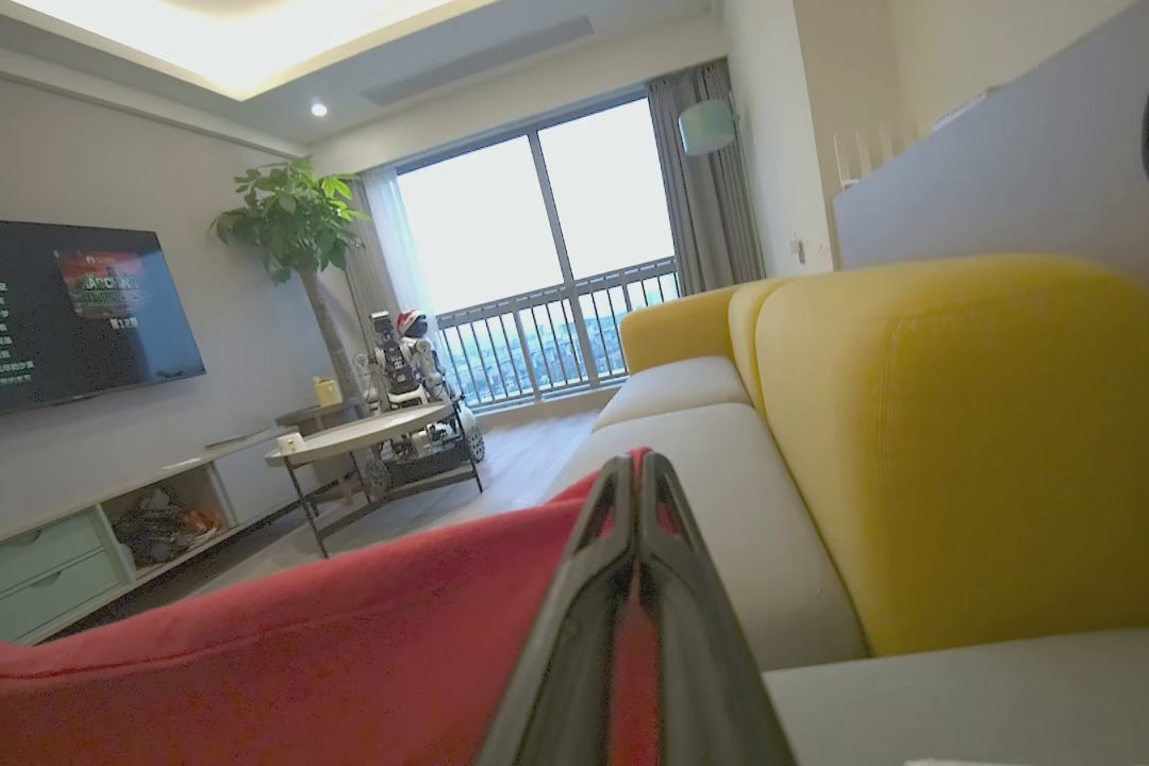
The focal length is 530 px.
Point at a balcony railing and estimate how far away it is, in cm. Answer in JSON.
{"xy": [523, 342], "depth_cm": 422.3}
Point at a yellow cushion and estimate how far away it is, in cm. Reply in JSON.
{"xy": [972, 386], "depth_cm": 47.7}
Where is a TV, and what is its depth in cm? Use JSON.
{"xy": [69, 328], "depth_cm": 205.4}
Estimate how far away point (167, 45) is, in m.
2.433
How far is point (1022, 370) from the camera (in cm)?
46.5
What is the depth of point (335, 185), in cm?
327.6
